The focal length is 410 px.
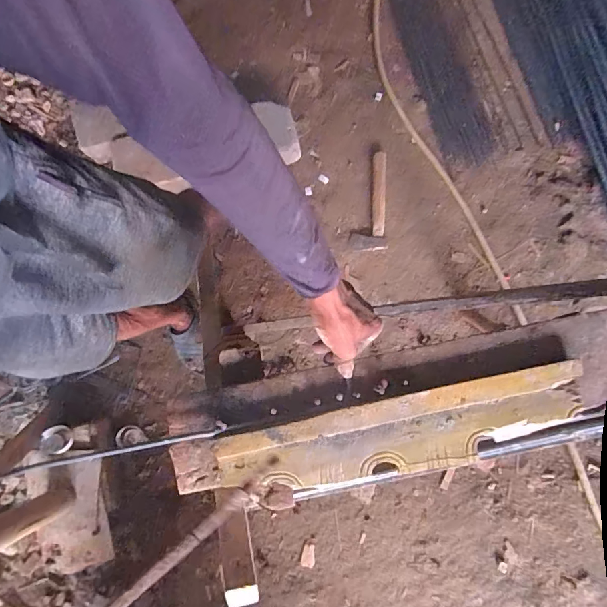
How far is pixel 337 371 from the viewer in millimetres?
510

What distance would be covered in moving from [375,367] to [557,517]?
1.053 metres

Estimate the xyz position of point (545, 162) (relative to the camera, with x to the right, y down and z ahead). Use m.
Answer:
(0.887, -0.518, 1.496)

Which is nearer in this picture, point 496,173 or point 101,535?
point 101,535

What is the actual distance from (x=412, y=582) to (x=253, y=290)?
1001 millimetres

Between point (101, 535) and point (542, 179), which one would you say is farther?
point (542, 179)

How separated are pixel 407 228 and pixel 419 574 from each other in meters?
1.083

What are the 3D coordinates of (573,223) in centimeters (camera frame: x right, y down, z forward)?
(90.9, -26.8, 137.3)

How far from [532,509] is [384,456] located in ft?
3.231

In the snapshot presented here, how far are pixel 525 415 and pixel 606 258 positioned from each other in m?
1.189

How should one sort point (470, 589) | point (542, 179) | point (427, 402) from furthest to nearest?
point (542, 179) > point (470, 589) > point (427, 402)

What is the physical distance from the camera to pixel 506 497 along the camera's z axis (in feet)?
3.909

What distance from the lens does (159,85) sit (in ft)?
0.873

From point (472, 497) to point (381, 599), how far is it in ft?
1.282

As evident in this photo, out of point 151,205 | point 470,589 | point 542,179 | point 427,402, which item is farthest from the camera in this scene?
point 542,179

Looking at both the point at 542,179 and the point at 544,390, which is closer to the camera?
the point at 544,390

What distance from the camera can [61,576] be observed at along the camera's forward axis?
120.2 centimetres

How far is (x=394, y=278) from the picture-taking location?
1.497m

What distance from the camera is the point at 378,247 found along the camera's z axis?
1328mm

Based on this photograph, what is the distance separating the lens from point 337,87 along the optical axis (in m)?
1.656

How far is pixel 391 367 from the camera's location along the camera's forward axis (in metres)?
0.520

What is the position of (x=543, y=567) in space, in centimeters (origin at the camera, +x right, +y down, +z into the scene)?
(67.1, 74.0, 114.2)

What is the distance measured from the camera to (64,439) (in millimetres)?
1175
